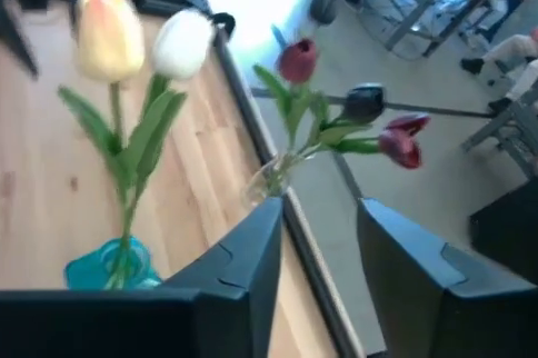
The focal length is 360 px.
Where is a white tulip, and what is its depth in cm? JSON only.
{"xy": [186, 36], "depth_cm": 23.2}
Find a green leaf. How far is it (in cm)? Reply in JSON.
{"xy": [281, 96], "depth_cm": 36.9}
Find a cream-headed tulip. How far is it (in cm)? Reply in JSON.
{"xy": [111, 41], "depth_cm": 18.8}
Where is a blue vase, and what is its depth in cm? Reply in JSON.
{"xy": [87, 270], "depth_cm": 32.2}
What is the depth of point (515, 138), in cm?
272.7
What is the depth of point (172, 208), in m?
0.495
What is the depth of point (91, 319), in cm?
3.4
